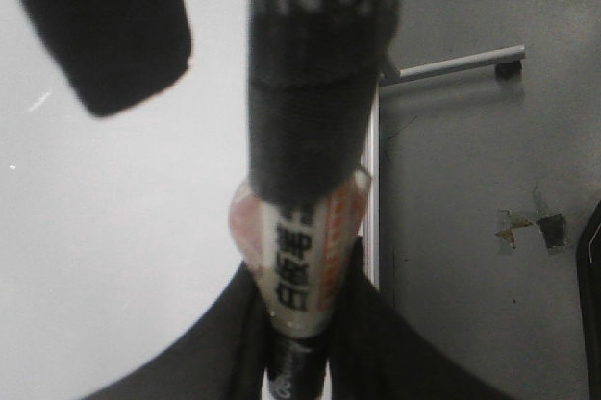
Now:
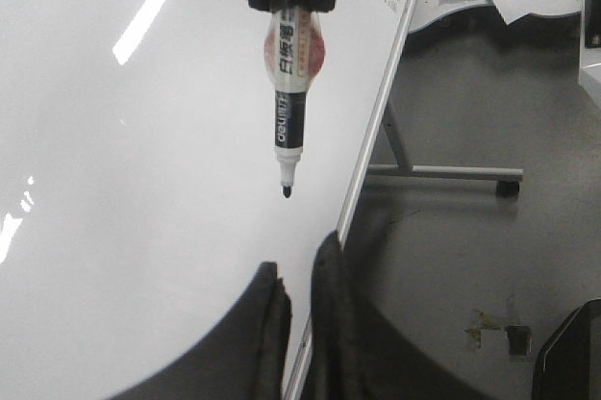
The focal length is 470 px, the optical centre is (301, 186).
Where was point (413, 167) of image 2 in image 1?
[400, 73]
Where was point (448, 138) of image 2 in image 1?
[429, 26]
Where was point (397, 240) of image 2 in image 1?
[401, 156]
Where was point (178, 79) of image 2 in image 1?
hidden
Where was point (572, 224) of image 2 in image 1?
[586, 92]
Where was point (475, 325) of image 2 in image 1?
[505, 226]
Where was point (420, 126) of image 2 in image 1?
[395, 19]
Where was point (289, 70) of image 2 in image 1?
moved
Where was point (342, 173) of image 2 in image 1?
hidden
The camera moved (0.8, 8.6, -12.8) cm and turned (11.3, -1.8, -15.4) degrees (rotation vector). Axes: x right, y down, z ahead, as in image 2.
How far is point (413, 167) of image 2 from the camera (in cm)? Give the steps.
In image 1: (400, 73)
Lens distortion: small
With the camera's turn undone = (400, 73) rotated by (-11.3, 1.8, 15.4) degrees = (427, 198)
Parallax in y = 198 - 167 = 31 px
Pixels from centre = 198 - 186 = 12 px
Depth = (focal length * move down - pixels from centre * move ahead) / parallax = (470 * 8.6 - 12 * (-12.8)) / 31 = (4042 - (-153.6)) / 31 = 4195.6 / 31 = 135.3 cm
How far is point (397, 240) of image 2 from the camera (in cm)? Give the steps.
In image 1: (401, 156)
Lens distortion: small
With the camera's turn undone = (401, 156) rotated by (-11.3, 1.8, 15.4) degrees = (410, 278)
Parallax in y = 278 - 240 = 38 px
Pixels from centre = 278 - 186 = 92 px
Depth = (focal length * move down - pixels from centre * move ahead) / parallax = (470 * 8.6 - 92 * (-12.8)) / 38 = (4042 - (-1177.6)) / 38 = 5219.6 / 38 = 137.4 cm
